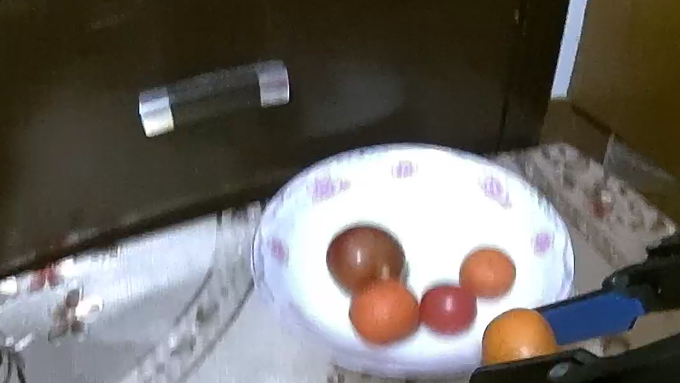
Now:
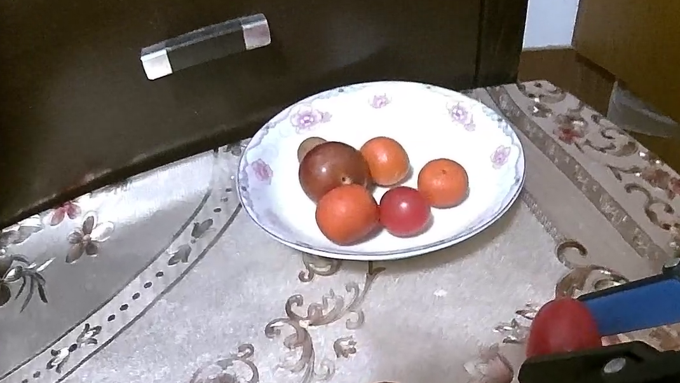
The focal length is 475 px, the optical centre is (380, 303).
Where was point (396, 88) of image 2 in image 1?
[422, 153]
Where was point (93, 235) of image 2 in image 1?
[79, 310]
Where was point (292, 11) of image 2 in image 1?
[309, 57]
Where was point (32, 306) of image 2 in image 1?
out of view
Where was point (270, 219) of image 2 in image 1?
[293, 312]
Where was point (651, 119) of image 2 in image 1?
[649, 175]
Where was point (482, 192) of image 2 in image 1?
[526, 283]
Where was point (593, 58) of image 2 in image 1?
[590, 109]
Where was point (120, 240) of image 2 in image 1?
[111, 319]
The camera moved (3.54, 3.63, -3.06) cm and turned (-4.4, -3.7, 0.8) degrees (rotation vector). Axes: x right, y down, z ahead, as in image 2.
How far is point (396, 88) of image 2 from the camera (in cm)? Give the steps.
Same point in image 1: (422, 153)
Lens distortion: too large to triangulate
Estimated depth ≈ 33.1 cm
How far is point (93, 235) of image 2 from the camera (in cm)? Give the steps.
Same point in image 1: (79, 310)
Lens distortion: too large to triangulate
Estimated depth ≈ 29.3 cm
